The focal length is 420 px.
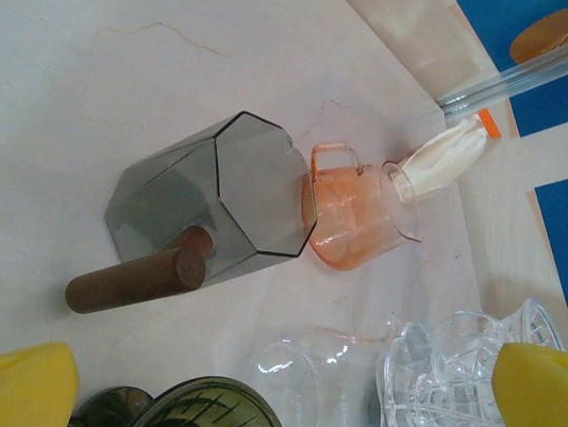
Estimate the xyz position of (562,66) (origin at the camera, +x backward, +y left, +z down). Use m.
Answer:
(-0.825, -0.552, -0.291)

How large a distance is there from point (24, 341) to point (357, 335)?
0.311m

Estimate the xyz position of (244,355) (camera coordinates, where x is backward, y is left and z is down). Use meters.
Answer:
(-0.305, 0.029, 0.103)

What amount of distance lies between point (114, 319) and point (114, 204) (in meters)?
0.067

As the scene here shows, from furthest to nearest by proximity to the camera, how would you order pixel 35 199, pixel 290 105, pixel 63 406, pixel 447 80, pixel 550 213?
pixel 447 80 > pixel 550 213 > pixel 290 105 > pixel 35 199 > pixel 63 406

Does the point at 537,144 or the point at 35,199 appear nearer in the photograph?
the point at 35,199

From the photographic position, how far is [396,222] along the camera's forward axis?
0.363 metres

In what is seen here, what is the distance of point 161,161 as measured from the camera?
0.231 m

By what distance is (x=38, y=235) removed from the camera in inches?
8.53

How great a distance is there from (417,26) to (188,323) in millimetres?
693

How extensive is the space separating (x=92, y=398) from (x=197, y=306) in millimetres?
86

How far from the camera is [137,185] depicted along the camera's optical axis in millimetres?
235

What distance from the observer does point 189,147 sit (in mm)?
215

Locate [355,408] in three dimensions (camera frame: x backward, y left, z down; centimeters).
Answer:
(-39.3, -6.7, 18.2)

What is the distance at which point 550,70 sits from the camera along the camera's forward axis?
838mm

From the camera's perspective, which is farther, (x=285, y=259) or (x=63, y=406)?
(x=285, y=259)

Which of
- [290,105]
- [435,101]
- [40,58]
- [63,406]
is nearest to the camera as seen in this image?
[63,406]

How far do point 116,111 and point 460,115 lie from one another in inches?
33.94

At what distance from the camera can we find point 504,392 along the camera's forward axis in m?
0.091

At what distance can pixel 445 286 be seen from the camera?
653mm

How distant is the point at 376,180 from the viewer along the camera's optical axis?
1.187 feet

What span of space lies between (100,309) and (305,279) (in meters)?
0.216

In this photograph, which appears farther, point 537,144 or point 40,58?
point 537,144
